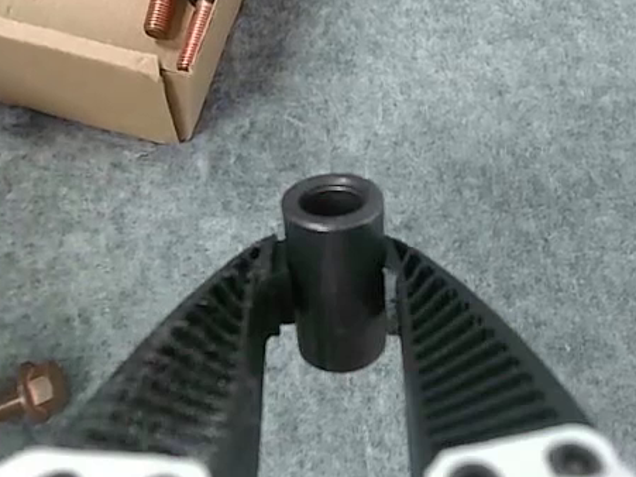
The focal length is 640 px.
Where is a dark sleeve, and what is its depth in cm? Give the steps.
Position in the image: (333, 319)
Edges: (330, 173), (344, 372)
Span in the image = sqrt((344 - 330)^2 + (372 - 173)^2) = 199 px
Real span: about 4.1 cm
Distance from the camera = focal length * real span / span in the image = 640 * 4.1 / 199 = 13.2 cm
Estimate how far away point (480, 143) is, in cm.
28.4
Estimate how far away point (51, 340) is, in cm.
22.7
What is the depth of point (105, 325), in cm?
23.2
